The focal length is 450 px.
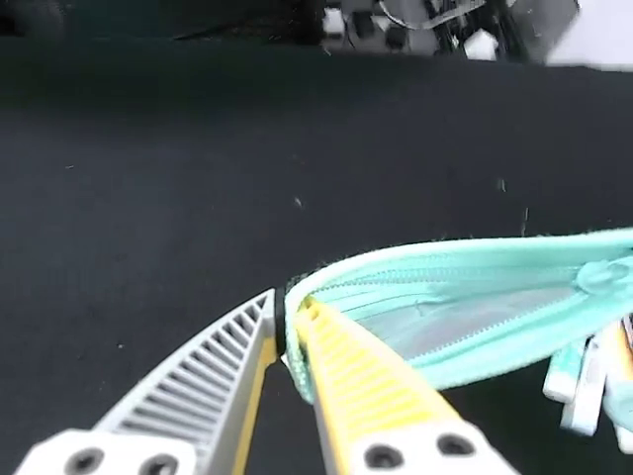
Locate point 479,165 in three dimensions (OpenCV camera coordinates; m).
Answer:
(0.161, -0.062, 0.418)

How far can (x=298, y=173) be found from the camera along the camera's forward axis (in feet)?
1.31

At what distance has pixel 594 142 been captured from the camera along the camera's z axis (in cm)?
43.9

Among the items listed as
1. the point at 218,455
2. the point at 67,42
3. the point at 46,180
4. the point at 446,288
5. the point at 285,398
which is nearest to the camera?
the point at 218,455

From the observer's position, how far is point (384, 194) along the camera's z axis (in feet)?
1.30

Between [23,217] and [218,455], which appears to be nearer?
[218,455]

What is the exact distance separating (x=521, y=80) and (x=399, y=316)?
0.43 metres

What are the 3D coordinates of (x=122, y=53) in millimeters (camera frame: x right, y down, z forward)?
(-180, -175, 443)

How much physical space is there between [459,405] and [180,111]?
1.115ft

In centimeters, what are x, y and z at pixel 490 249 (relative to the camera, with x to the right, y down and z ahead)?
(5.3, 0.5, 13.1)

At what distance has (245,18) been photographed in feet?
2.02

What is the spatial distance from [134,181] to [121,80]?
0.12m

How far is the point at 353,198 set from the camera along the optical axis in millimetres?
392

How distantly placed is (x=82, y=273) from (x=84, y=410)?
0.10 m

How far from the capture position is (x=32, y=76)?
0.42 meters

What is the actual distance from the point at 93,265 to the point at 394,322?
283 mm

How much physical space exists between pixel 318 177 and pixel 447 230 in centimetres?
12.0

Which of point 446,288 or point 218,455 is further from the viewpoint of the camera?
point 446,288

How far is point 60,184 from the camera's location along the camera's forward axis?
0.38m

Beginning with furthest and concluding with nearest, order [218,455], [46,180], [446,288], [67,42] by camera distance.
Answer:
1. [67,42]
2. [46,180]
3. [446,288]
4. [218,455]

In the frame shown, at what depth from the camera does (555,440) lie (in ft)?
1.03

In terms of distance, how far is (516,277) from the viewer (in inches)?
5.41

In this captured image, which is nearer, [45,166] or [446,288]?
[446,288]
